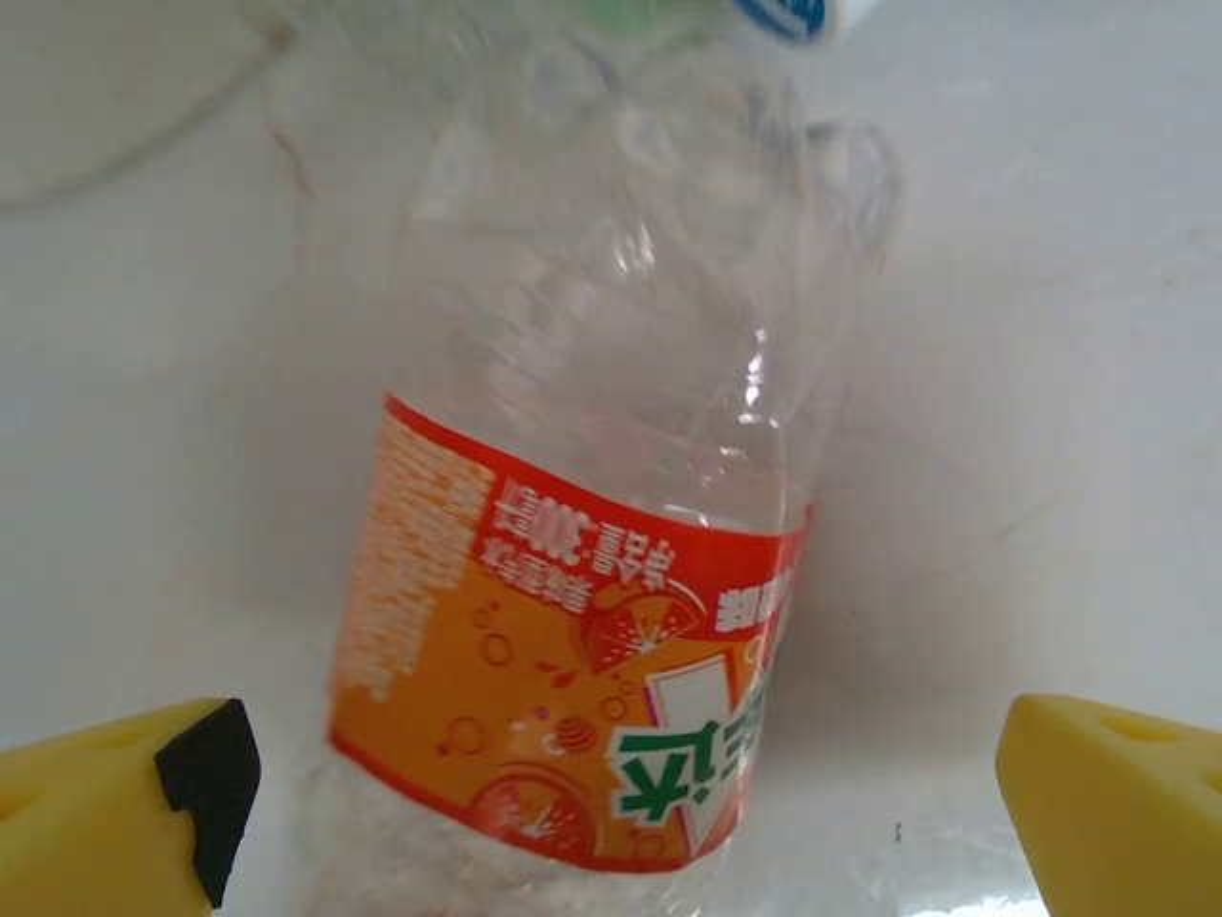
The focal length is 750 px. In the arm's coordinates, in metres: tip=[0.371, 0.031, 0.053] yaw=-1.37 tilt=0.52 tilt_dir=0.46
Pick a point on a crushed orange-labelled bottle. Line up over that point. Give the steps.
Crushed orange-labelled bottle: at (573, 650)
Spot straight below the gripper: (624, 736)
Error right in the image: about -0.002 m
Error up in the image: about 0.014 m
Image right, in the arm's axes = (cos(yaw), sin(yaw)) = (cos(-1.37), sin(-1.37)) = (0.199, -0.980)
Image up, in the arm's axes = (-sin(yaw), cos(yaw)) = (0.980, 0.199)
Move = error right * image right + error up * image up = -0.002 * (0.199, -0.980) + 0.014 * (0.980, 0.199) = (0.013, 0.005) m
Goal = tip + move = (0.371, 0.031) + (0.013, 0.005) = (0.384, 0.036) m
Distance to move = sqrt(0.013^2 + 0.005^2) = 0.014 m
Lined up before the move (within 0.02 m)? 0.014 < 0.02, so yes
